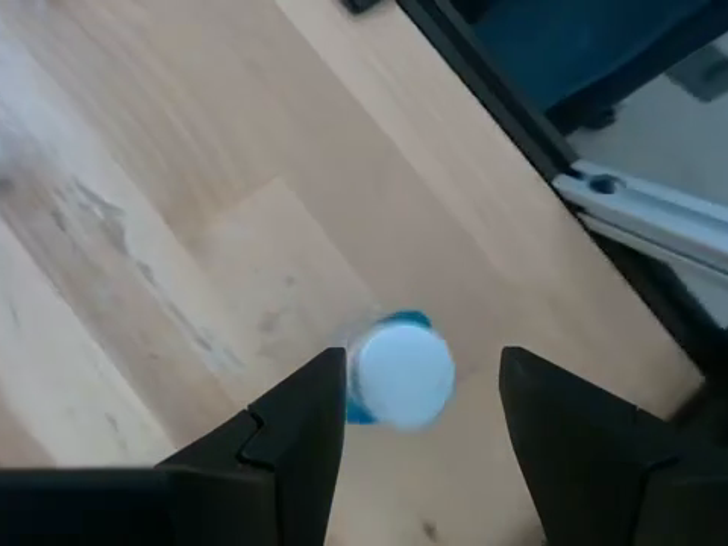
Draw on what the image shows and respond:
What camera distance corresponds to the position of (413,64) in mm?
215

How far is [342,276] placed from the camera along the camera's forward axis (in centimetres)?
19.7

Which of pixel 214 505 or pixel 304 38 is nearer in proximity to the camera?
pixel 214 505

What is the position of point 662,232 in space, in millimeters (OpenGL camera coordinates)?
(114, 15, -184)

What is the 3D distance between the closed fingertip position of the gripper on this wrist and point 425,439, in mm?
94

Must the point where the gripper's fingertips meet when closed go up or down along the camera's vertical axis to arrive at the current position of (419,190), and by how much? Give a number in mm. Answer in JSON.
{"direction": "up", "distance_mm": 55}

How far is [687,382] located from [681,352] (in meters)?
0.01

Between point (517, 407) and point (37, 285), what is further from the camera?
point (37, 285)

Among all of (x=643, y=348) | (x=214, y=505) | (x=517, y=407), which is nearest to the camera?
(x=214, y=505)

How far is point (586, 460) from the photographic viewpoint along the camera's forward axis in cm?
7.0

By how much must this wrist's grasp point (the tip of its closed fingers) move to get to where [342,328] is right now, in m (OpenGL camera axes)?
(-0.021, -0.002, -0.085)

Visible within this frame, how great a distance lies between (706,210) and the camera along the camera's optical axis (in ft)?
0.56

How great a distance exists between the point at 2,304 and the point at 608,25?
28.5cm

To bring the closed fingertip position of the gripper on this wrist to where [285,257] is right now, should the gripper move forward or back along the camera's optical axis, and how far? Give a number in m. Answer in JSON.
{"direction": "forward", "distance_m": 0.087}

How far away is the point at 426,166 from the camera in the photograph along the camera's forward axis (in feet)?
0.68

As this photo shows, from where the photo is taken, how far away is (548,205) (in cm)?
21.2

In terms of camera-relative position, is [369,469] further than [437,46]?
No

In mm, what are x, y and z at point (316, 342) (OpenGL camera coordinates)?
(-18, -27, -192)

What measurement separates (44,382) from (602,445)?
0.19 metres

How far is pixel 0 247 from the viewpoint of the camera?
18.5cm

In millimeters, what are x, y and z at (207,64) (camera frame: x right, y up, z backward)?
(-65, 86, -204)

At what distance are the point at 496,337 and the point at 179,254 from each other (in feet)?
0.43

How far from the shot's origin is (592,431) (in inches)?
2.69

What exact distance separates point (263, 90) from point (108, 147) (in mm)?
65

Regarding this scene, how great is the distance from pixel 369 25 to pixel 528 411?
186 mm

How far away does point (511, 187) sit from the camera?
21.1 centimetres

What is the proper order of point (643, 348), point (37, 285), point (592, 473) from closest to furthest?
point (592, 473) < point (37, 285) < point (643, 348)
